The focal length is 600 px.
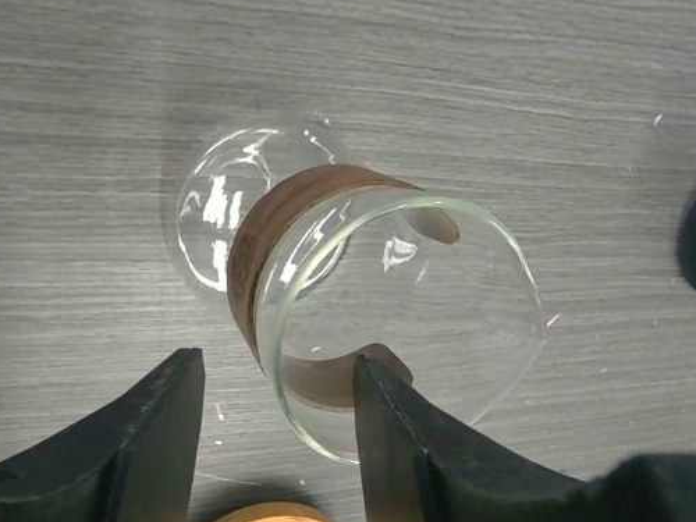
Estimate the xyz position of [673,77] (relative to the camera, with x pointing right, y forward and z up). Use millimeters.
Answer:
(166, 332, 94)

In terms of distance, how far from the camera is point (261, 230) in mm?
156

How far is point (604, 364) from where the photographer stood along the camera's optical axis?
1.239 ft

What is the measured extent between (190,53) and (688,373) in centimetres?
36.7

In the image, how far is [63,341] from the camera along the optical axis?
0.806 feet

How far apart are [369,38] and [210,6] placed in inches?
2.70

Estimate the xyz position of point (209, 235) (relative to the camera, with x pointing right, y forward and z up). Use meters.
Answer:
(-0.061, 0.259, 0.011)

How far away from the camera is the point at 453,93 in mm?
286

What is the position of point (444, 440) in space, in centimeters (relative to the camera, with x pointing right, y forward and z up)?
(1.4, 8.8, -2.6)

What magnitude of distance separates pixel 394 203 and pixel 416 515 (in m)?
0.080

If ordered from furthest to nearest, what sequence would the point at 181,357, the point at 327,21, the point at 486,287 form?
the point at 486,287 → the point at 327,21 → the point at 181,357

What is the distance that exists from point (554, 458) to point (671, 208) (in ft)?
0.540

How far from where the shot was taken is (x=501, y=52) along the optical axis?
0.950ft

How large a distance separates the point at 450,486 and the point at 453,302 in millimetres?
253

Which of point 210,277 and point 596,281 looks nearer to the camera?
point 210,277

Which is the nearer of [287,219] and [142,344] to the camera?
[287,219]

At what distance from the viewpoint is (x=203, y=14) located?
0.234m

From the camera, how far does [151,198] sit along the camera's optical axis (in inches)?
9.63

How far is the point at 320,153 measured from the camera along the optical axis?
0.882 ft

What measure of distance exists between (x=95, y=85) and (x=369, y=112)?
116 mm

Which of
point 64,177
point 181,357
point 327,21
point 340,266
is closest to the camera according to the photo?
point 181,357

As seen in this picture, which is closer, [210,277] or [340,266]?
[210,277]

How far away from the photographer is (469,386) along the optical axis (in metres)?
0.337
